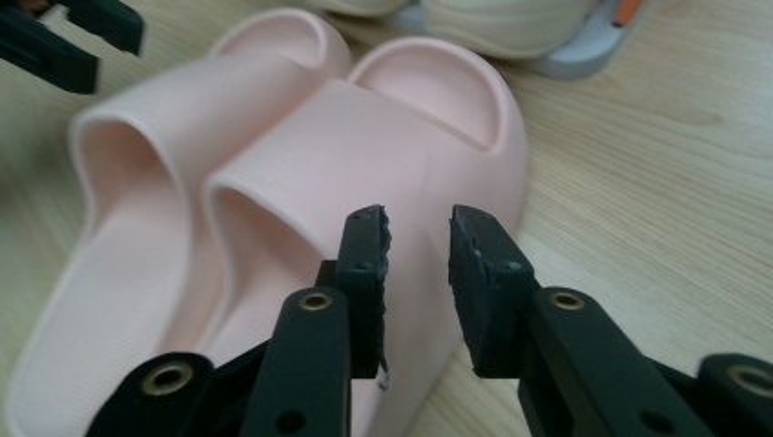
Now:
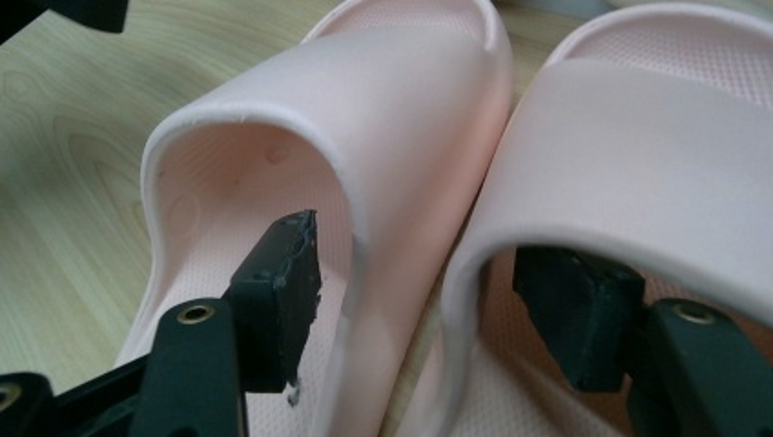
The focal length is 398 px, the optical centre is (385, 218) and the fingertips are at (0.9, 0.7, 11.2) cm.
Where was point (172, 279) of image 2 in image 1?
[103, 221]
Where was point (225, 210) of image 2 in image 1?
[142, 178]
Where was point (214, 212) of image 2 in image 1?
[133, 179]
